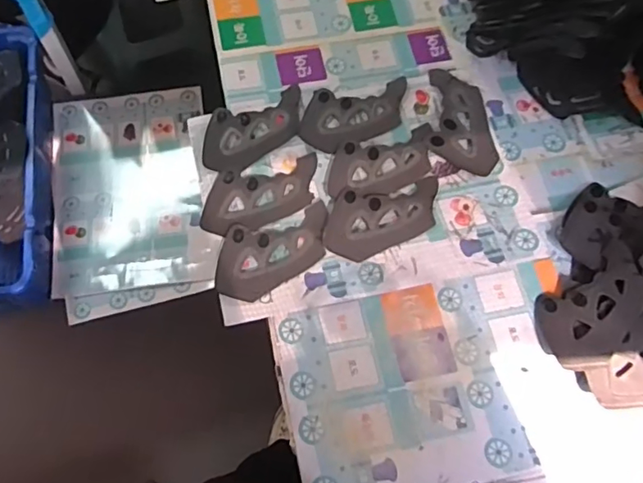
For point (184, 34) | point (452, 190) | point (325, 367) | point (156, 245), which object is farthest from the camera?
point (184, 34)

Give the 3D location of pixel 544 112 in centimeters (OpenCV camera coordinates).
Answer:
(41.1, -23.9, 104.1)

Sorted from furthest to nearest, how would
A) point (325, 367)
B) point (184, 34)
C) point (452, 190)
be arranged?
point (184, 34) → point (452, 190) → point (325, 367)

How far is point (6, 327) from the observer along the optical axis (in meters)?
1.73

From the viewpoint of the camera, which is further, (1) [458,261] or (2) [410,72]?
(2) [410,72]

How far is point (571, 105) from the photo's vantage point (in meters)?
1.03

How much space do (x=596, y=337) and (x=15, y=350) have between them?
176.1cm

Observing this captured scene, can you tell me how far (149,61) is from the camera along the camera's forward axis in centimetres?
181.4

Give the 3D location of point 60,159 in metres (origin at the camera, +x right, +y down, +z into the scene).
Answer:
(-0.685, -0.215, 1.339)

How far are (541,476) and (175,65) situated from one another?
5.332 feet

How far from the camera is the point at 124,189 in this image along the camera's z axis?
1327 millimetres

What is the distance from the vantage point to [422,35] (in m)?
1.09

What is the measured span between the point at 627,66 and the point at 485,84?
270 mm

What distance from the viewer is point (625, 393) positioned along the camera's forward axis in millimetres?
857

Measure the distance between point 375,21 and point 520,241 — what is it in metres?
0.52

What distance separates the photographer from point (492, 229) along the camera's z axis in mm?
925

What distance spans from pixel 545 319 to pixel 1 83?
1.26 metres

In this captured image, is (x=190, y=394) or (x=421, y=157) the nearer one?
(x=421, y=157)

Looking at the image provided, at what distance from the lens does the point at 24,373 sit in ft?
5.84

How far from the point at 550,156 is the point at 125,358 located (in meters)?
1.56

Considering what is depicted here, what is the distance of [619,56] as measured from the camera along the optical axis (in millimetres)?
1048

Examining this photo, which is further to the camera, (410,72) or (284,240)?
(410,72)

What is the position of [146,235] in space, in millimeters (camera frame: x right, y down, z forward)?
(-439, -14, 1295)
